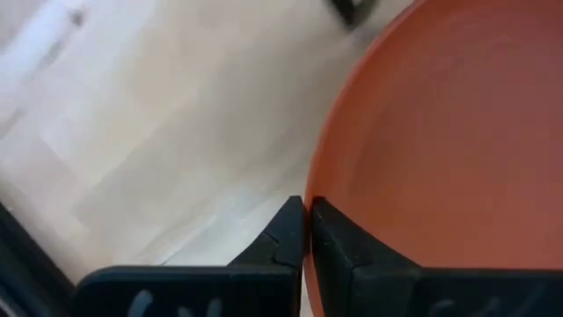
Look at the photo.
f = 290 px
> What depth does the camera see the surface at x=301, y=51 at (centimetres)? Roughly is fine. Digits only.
14
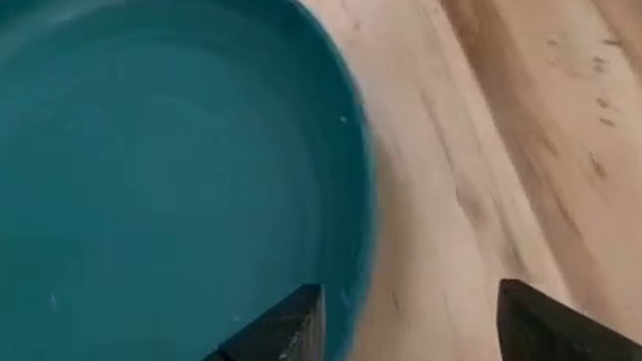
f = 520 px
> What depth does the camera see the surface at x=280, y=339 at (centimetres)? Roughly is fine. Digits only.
8
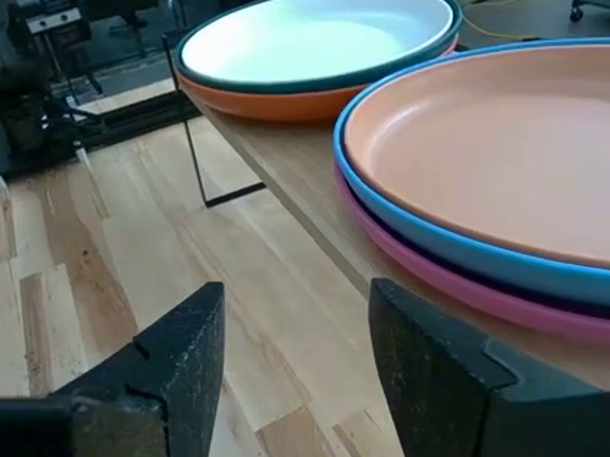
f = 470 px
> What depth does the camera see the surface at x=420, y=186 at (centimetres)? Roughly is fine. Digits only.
21
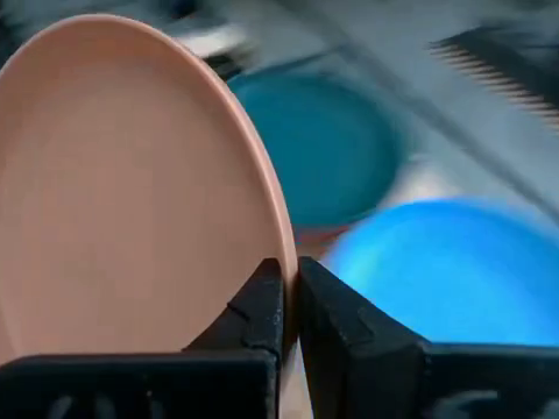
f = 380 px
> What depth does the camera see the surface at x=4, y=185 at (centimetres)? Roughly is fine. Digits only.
17
